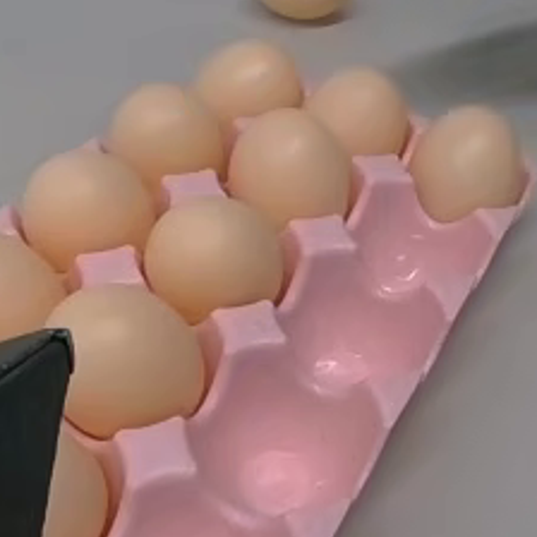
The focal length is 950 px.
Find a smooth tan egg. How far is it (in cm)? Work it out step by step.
Position in the image: (468, 161)
Opposite edges: (412, 176), (519, 148)
Apparent size = √((519 − 412)² + (176 − 148)²) = 111 px
Physical size ≈ 3.7 cm
Distance = focal length × physical size ÷ apparent size = 950 × 3.7 ÷ 111 = 31.7 cm
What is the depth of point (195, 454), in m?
0.226
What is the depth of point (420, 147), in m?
0.316
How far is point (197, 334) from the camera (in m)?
0.254
